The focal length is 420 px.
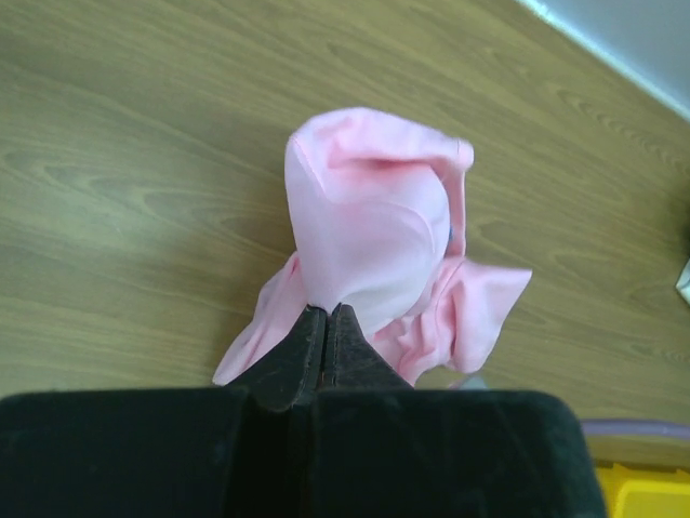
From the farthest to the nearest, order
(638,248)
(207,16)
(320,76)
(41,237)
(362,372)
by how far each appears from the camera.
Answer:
1. (638,248)
2. (320,76)
3. (207,16)
4. (41,237)
5. (362,372)

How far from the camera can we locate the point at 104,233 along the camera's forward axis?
0.301 meters

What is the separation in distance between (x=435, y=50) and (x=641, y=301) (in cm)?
39.6

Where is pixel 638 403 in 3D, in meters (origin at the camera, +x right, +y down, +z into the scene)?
(0.369, 0.182, 0.521)

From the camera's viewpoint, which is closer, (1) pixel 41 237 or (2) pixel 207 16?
(1) pixel 41 237

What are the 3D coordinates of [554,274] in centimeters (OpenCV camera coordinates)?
(23.0, 1.7, 46.1)

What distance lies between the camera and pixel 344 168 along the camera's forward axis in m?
0.245

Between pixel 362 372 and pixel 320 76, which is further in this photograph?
pixel 320 76

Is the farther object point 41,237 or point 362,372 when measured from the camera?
point 41,237

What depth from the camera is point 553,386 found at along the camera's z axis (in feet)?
1.529

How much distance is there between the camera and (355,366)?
0.289ft

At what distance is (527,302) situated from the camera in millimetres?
448

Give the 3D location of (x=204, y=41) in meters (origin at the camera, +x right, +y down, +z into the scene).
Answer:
(-0.107, -0.165, 0.322)

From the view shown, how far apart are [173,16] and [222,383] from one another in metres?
0.277

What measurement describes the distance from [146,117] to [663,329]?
63.0 cm

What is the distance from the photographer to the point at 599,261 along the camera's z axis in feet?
1.598

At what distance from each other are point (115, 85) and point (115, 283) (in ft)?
0.463

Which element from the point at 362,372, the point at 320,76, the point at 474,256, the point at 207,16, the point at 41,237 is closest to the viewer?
the point at 362,372

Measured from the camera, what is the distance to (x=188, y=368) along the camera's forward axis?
32.4 cm

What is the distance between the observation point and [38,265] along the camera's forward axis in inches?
11.29

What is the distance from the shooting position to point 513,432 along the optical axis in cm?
3.1

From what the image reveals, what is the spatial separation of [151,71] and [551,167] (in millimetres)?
394

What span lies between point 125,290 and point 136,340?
38 millimetres
